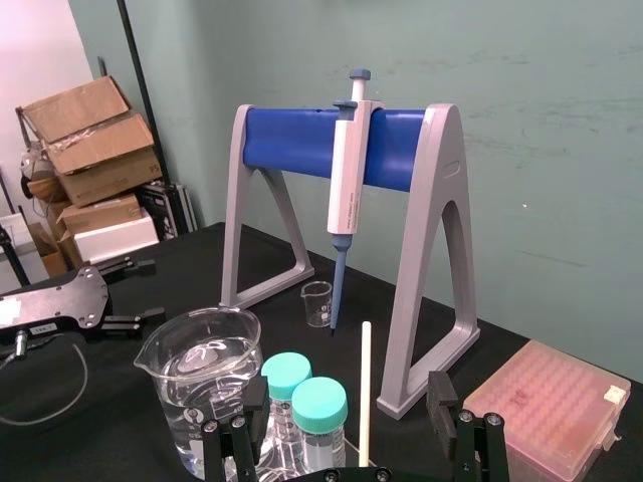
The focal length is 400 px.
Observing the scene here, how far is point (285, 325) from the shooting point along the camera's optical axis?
0.53 m

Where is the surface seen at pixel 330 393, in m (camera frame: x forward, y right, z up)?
(0.244, 0.003, -0.090)

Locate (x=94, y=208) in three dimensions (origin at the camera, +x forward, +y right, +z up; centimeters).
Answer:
(165.3, -97.0, 16.5)

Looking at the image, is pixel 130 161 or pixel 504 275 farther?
pixel 130 161

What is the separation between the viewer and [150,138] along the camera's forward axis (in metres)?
1.71

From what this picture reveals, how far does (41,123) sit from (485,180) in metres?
1.68

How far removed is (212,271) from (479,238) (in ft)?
1.67

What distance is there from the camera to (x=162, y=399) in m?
0.30

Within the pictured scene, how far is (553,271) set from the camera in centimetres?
68.4

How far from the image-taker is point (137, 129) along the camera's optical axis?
169.1 cm

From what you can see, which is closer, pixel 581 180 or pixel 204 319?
pixel 204 319

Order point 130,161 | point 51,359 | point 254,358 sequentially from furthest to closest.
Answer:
point 130,161 > point 51,359 > point 254,358

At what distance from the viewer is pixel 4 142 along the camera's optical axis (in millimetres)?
2145

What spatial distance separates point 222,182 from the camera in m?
1.52

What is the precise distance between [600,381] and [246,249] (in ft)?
1.98

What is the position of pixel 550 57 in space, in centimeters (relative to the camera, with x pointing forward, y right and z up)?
(58.0, 33.3, 28.2)

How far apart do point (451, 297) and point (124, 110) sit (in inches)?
60.68

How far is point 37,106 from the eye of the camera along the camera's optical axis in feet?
5.02

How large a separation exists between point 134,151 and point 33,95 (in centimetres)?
100.4

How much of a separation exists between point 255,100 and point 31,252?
0.79 m

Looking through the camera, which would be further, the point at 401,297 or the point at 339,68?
the point at 339,68

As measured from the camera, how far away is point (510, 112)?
2.125 feet

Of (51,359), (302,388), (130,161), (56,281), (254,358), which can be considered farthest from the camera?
(130,161)
